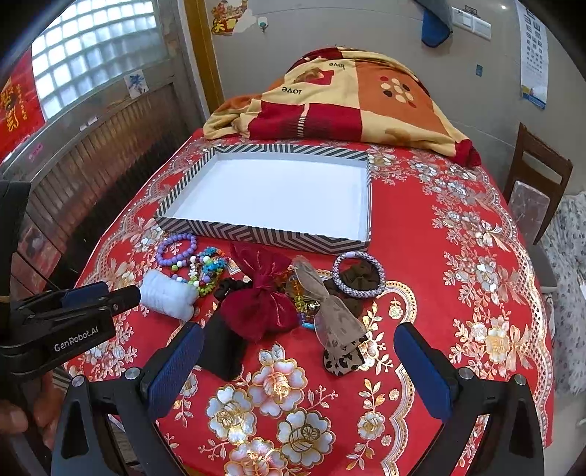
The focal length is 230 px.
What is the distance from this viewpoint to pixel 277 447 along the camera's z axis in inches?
5.73

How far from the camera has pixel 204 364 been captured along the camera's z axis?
189 millimetres

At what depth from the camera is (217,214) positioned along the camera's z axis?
352 millimetres

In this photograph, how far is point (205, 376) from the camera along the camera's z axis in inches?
7.74

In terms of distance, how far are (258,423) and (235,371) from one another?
59 millimetres

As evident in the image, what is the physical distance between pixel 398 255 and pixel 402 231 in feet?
0.16

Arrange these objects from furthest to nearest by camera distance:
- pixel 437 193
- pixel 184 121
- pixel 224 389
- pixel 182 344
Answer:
1. pixel 184 121
2. pixel 437 193
3. pixel 224 389
4. pixel 182 344

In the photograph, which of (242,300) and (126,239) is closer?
(242,300)

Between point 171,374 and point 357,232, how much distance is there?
0.28m

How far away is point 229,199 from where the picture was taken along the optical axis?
37.5 cm

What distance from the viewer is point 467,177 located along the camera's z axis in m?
0.40

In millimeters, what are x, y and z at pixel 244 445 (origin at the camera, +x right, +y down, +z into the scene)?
(-48, 198, 147)

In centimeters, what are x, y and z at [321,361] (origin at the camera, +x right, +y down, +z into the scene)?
(2.9, 12.3, 20.3)

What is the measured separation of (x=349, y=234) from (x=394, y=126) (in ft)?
1.09

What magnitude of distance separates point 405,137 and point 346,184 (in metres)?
0.23

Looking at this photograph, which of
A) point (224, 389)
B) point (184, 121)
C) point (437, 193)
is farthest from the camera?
point (184, 121)

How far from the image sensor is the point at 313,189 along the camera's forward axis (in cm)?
37.6

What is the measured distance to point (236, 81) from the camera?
0.76 meters

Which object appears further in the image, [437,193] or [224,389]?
[437,193]

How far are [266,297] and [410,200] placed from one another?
0.29 meters

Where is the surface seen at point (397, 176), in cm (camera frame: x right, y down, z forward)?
(20.1, -12.3, 39.8)

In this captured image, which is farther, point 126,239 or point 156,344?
point 126,239

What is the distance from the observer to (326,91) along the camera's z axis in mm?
516
